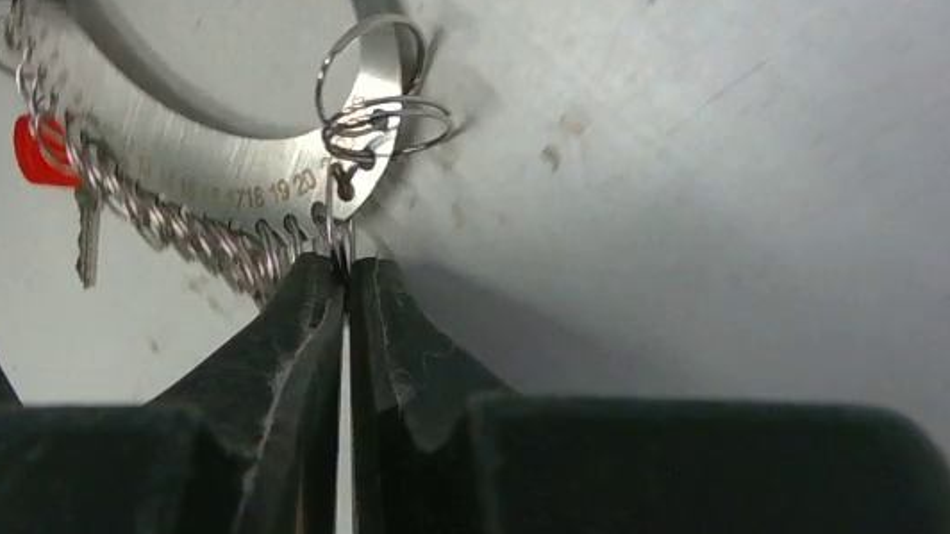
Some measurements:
Q1. If you stood in front of the camera looking at it, would the red-tagged key located at (47, 170) be on your right?
A1. Yes

Q2. Suppose the plain silver key located at (90, 204) was the goal and the gripper had been traveling to the left as the camera sees it. Has it overshot or stopped short?
A2. Stopped short

Q3. To back off from the red-tagged key located at (47, 170), should the gripper head right or left in the camera's view?
A3. Right

